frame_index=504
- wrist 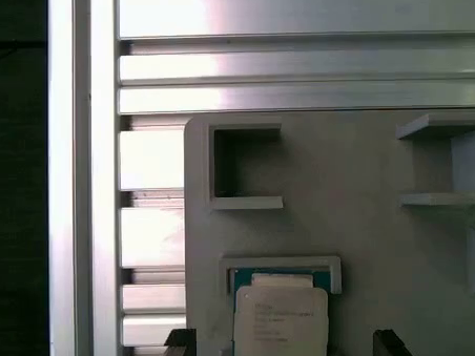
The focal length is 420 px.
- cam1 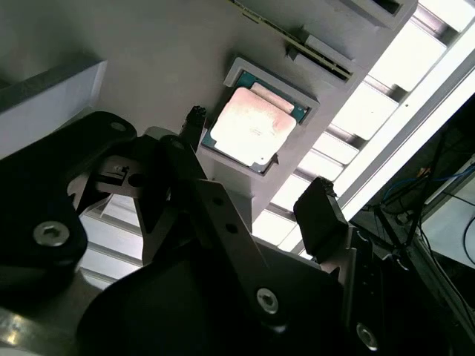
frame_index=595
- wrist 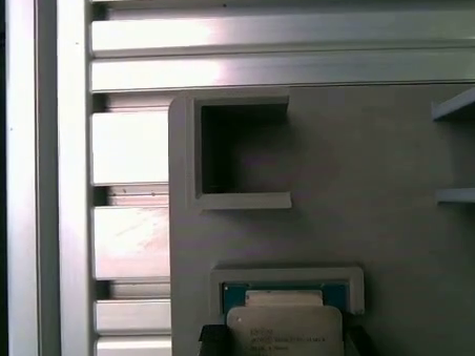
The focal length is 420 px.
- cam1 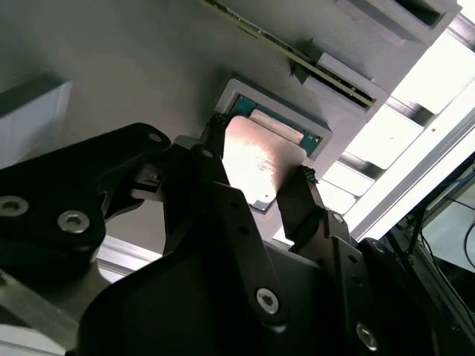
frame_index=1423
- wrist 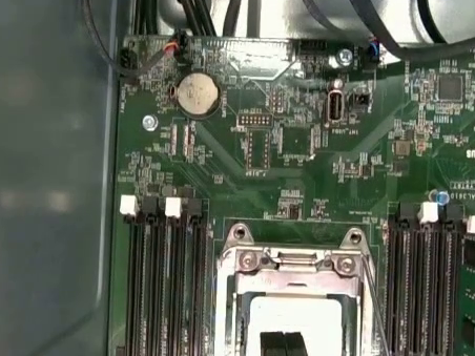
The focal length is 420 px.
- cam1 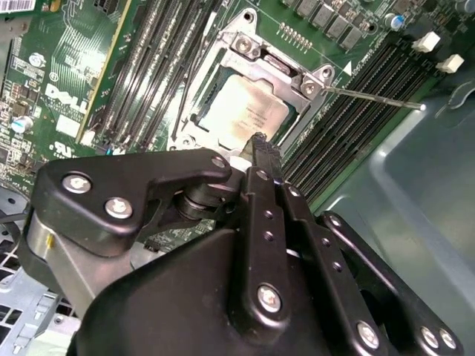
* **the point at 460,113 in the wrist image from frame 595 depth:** 0.149 m
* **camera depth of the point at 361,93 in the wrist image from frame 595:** 0.169 m
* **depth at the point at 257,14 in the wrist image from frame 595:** 0.180 m
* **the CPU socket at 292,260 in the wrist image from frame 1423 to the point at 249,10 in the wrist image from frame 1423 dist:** 0.131 m
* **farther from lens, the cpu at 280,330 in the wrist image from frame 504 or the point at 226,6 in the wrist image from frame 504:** the point at 226,6 in the wrist image from frame 504
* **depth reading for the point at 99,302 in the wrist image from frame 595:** 0.180 m
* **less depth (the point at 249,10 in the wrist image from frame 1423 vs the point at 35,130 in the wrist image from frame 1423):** the point at 35,130 in the wrist image from frame 1423
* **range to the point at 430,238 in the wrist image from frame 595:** 0.164 m
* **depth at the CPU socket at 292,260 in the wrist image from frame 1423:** 0.195 m
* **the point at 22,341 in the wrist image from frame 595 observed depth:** 0.181 m
